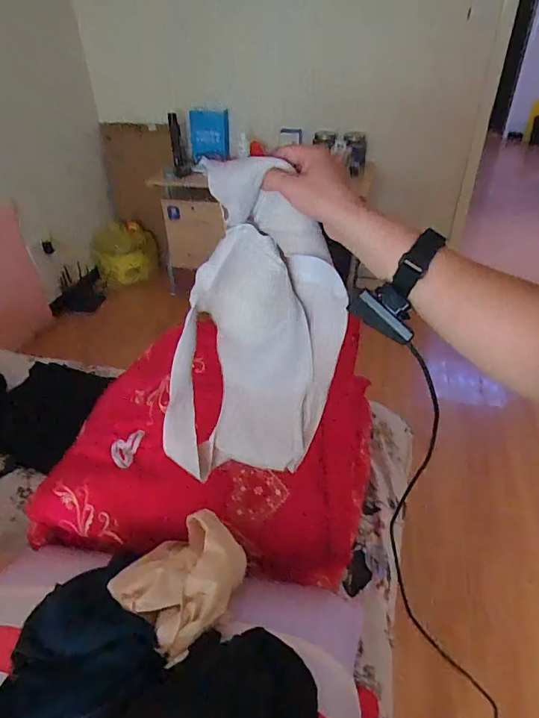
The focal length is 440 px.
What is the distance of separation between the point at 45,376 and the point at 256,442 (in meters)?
1.117

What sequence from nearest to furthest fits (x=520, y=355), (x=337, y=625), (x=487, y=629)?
1. (x=520, y=355)
2. (x=337, y=625)
3. (x=487, y=629)

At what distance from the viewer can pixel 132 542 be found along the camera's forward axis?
799mm

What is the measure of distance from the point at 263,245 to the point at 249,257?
2.5cm

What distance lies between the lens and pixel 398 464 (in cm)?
123.4

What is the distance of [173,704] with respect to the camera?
19.84 inches

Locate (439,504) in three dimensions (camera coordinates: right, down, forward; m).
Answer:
(0.591, 0.506, 1.539)

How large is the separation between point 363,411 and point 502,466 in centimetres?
81.5

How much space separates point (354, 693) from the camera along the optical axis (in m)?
0.591

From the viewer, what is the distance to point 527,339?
1.234 feet

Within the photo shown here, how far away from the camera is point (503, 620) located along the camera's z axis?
4.487 feet

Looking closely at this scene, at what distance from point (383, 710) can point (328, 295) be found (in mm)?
758

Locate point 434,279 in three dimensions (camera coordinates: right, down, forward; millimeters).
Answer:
(156, -75, 417)

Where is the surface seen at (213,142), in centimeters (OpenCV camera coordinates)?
(-33.2, -127.1, 260.1)

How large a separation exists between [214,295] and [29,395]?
3.947ft

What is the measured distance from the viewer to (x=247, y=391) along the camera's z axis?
63.1cm

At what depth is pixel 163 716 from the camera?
493mm

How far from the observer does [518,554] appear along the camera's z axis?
147.7 cm

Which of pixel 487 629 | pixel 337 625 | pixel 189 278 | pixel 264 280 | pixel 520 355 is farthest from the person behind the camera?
pixel 189 278

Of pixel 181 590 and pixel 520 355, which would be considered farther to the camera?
pixel 181 590

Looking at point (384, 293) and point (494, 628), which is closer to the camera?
point (384, 293)

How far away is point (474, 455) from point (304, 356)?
1241 millimetres

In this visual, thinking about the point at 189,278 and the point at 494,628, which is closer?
the point at 494,628
